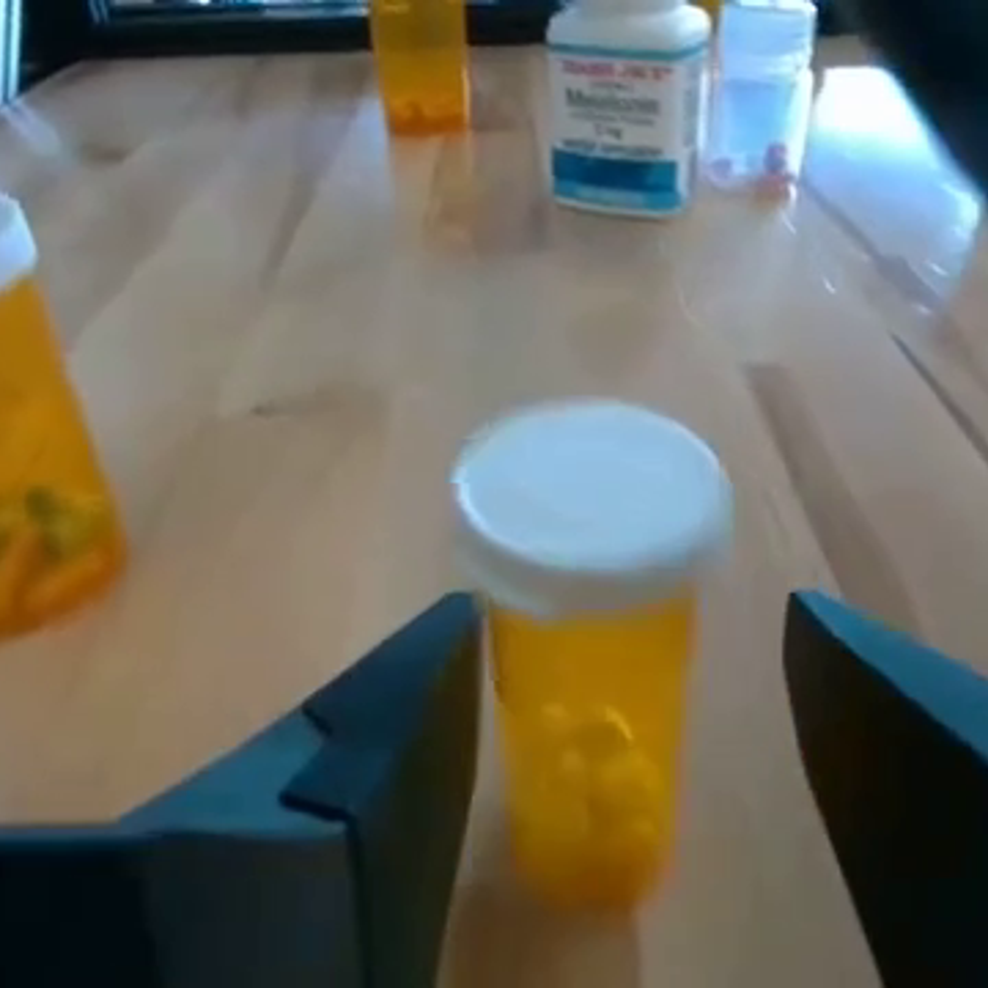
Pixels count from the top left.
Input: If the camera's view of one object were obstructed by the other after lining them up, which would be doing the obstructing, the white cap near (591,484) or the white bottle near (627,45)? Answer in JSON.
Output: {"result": "the white cap"}
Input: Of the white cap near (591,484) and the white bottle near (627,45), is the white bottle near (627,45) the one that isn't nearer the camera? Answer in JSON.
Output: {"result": "yes"}
